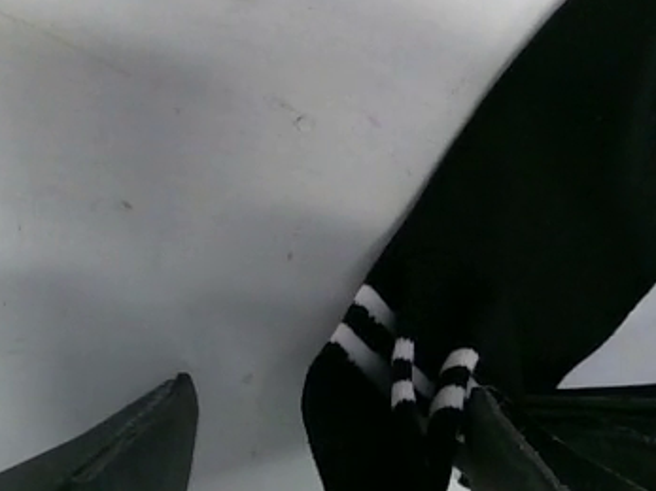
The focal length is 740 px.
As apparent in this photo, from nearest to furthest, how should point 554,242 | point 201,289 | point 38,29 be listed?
1. point 38,29
2. point 201,289
3. point 554,242

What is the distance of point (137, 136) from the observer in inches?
5.18

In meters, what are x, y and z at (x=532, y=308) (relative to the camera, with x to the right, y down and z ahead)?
(0.050, 0.015, 0.177)

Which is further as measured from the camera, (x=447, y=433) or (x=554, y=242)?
(x=554, y=242)

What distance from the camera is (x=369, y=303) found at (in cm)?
15.2

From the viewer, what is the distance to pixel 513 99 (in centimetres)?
15.9

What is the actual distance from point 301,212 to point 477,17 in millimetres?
53

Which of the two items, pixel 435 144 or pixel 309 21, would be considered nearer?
pixel 309 21

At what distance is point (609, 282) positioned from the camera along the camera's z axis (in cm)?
18.6

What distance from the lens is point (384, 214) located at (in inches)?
6.23

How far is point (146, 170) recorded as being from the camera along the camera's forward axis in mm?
134

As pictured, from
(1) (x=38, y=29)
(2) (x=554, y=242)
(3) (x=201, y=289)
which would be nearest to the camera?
(1) (x=38, y=29)

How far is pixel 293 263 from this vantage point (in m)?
0.153

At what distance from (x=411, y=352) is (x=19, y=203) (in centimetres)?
7.6

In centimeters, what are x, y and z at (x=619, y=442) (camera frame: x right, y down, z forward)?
(5.7, 3.9, 14.0)

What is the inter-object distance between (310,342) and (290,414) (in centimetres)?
1.8

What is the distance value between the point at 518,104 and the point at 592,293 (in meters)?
0.055

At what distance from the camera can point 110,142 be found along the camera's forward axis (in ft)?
0.426

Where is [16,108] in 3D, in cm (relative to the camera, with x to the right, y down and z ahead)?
(-5.0, -2.2, 12.2)

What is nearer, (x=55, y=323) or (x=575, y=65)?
(x=55, y=323)

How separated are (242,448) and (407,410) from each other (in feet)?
0.147

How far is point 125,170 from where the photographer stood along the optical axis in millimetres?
133

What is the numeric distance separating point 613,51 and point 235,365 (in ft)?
0.344
